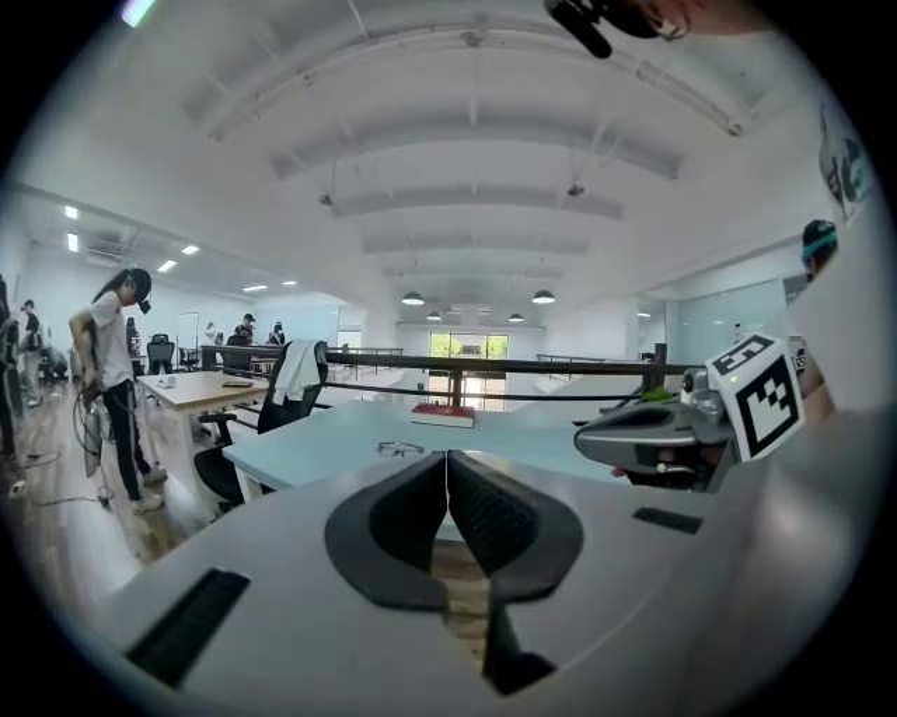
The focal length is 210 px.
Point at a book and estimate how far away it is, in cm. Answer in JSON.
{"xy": [459, 416], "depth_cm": 88.5}
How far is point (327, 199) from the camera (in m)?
2.241
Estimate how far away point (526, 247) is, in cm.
463.5
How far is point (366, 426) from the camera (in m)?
0.807
